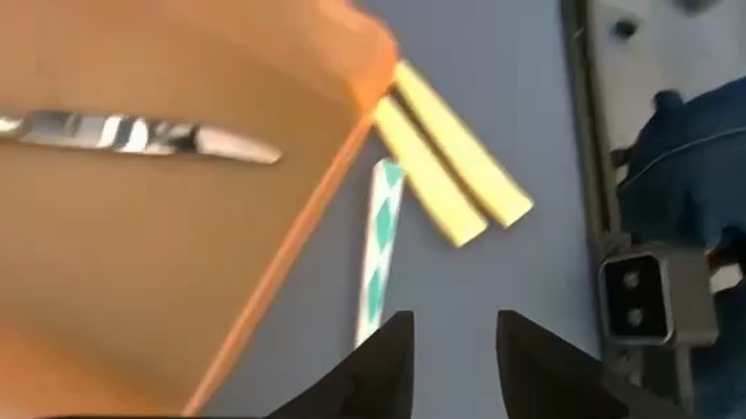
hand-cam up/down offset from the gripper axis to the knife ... up 36 millimetres
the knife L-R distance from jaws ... left 147 millimetres
